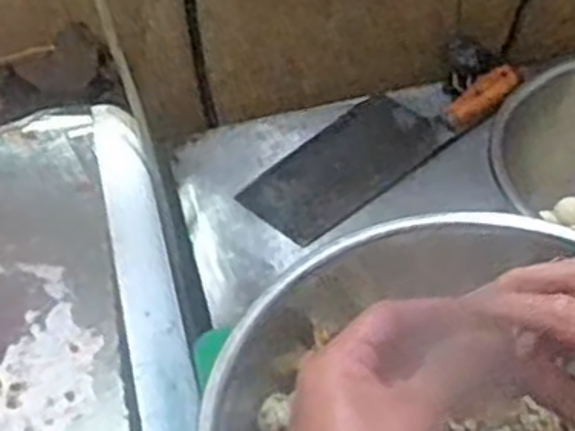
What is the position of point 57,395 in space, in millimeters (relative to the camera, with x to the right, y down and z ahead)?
(-140, 112, 600)

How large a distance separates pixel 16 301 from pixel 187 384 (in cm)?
14.1

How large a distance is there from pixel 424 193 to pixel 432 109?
0.402ft

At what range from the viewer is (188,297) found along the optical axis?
0.737 metres

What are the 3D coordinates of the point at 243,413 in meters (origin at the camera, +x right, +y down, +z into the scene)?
(-0.025, 0.120, 0.566)

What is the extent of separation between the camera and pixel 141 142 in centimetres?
79.8

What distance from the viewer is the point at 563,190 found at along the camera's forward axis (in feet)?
2.609

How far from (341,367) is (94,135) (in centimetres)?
41.9

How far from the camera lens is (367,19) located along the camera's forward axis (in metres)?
0.901

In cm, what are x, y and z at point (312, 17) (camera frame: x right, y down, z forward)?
(2.6, -19.1, 89.1)

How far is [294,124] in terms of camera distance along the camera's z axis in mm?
934

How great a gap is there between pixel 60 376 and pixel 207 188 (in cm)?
30.0

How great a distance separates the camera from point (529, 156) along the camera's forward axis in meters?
0.765

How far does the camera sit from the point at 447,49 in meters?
0.926

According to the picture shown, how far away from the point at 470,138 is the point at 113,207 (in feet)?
1.102

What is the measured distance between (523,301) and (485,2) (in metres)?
0.544

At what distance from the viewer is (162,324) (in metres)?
0.642

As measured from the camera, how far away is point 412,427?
41.9cm
